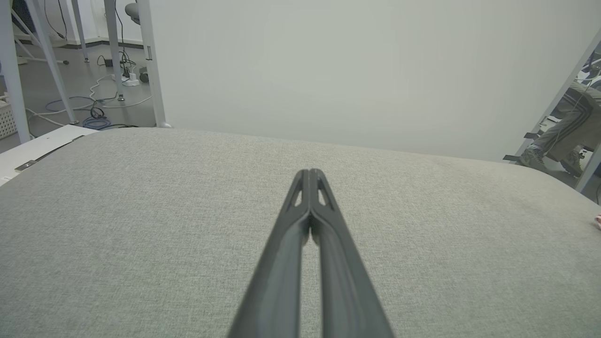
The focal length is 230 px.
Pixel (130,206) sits 26 centimeters from the camera.
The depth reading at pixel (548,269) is 27 centimeters.
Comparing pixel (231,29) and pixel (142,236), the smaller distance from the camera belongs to pixel (142,236).
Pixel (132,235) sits 23 centimeters from the camera.
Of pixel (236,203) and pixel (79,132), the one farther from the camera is pixel (79,132).
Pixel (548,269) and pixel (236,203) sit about 40 centimeters from each other.
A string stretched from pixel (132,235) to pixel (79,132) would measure 77 centimeters.
